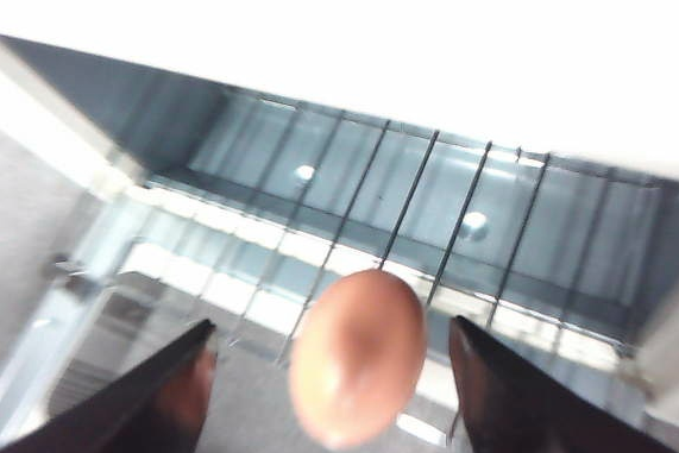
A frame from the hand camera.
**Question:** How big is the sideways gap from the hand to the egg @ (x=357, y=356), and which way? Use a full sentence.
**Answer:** Laterally, the egg @ (x=357, y=356) lies away from the gripper tips by 7 mm to the right.

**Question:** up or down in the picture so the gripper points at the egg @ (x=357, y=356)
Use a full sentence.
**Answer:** In this camera frame, the fingers aim at the egg @ (x=357, y=356) once they move down.

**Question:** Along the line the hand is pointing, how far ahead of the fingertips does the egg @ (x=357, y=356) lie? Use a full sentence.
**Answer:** In the pointing direction, the distance still to close between the jaws and the egg @ (x=357, y=356) is 29 mm.

